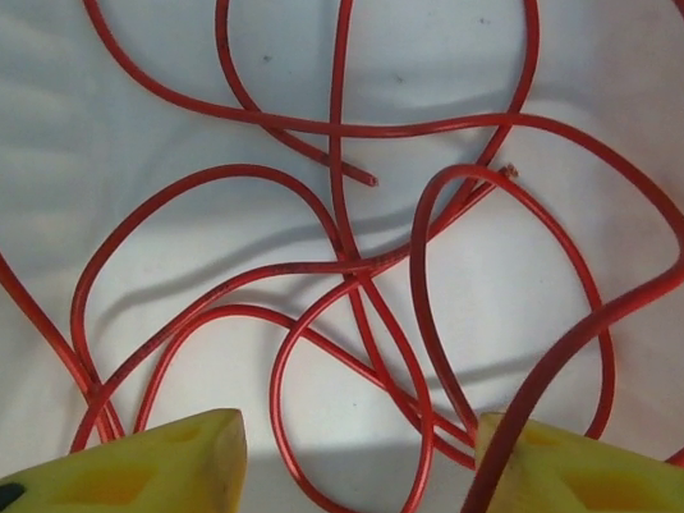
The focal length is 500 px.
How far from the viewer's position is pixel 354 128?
0.439 feet

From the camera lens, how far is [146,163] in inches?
5.50

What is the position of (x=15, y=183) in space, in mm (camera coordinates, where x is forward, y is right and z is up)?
(114, -74, 17)

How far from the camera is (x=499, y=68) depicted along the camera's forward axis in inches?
5.20

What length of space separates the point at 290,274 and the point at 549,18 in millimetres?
98

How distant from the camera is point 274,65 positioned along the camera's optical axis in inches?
5.33

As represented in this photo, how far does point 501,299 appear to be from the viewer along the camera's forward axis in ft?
0.462

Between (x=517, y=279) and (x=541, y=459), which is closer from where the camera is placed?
(x=541, y=459)

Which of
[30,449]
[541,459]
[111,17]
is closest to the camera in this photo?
[541,459]

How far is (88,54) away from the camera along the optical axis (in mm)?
133

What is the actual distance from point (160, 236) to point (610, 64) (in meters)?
0.130

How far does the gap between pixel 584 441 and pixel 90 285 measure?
0.397 ft

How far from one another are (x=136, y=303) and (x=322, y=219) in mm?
59

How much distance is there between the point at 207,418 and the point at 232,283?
59mm

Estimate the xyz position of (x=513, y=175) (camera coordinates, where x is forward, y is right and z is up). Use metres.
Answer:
(0.134, 0.047, 0.022)

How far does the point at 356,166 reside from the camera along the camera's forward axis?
138 millimetres

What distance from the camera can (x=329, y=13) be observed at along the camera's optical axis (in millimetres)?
133

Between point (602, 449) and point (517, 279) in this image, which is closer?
point (602, 449)

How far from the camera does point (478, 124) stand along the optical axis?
0.434 feet

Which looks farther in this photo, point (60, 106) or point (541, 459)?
point (60, 106)

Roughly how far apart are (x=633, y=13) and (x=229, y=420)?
135 mm

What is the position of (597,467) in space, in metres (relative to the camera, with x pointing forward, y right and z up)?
(0.069, 0.036, -0.030)

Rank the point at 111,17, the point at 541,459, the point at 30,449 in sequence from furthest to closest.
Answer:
the point at 111,17
the point at 30,449
the point at 541,459
